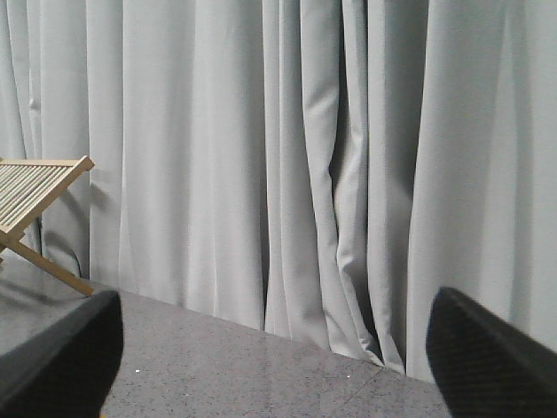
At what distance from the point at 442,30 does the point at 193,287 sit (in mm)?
569

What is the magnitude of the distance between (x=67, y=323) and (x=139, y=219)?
784 mm

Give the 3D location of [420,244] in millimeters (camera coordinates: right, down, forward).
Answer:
(168, 42, 512)

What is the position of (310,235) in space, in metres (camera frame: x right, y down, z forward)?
(0.047, 0.038, 0.625)

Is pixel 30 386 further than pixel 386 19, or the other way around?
pixel 386 19

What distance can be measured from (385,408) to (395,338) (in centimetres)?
9.9

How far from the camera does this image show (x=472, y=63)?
48.9cm

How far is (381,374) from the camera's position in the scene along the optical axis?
54.6cm

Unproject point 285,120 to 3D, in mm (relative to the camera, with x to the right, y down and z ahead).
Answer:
(9, -123, 601)

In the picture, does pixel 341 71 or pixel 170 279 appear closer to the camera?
pixel 341 71

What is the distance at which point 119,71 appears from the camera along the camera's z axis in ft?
2.776

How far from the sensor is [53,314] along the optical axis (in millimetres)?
768

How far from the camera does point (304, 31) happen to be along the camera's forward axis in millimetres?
574

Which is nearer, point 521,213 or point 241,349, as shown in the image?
point 521,213

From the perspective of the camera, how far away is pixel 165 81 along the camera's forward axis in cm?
77.7

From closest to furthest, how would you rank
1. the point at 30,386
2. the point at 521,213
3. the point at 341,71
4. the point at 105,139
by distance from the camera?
the point at 30,386, the point at 521,213, the point at 341,71, the point at 105,139

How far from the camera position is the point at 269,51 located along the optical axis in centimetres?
61.4

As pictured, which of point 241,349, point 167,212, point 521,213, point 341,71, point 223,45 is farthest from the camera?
point 167,212

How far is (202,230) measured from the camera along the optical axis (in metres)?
0.778

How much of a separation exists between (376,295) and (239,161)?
29.6 cm

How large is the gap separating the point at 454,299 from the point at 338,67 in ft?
1.715

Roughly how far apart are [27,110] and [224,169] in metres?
0.628

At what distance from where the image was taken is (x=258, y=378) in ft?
1.774
